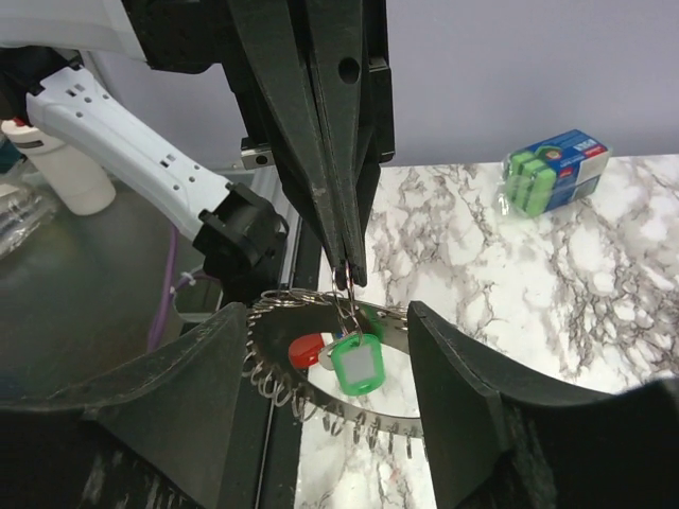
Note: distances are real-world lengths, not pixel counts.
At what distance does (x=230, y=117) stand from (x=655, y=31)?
621 mm

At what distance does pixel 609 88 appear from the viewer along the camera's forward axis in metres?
0.613

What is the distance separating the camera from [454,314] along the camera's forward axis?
49.2cm

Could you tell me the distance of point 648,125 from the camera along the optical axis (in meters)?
0.654

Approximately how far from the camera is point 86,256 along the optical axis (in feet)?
2.021

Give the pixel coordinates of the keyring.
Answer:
[359,366]

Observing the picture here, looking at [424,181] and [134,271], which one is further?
[424,181]

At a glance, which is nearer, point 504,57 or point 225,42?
point 225,42

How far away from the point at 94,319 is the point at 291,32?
0.516 metres

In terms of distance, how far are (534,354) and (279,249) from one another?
1.118ft

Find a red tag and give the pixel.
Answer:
(309,351)

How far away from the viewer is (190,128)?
0.702 m

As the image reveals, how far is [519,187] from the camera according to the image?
22.48 inches

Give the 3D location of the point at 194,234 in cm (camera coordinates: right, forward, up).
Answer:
(-15.7, 44.3, 2.3)

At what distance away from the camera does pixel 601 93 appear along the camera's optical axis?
61.9 centimetres

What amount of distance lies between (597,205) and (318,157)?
0.573 metres

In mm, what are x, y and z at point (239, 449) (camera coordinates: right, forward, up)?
(-22, 87, -40)

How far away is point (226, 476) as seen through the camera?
0.077 m

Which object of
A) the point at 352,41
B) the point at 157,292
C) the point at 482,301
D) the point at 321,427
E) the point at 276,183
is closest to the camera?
the point at 352,41
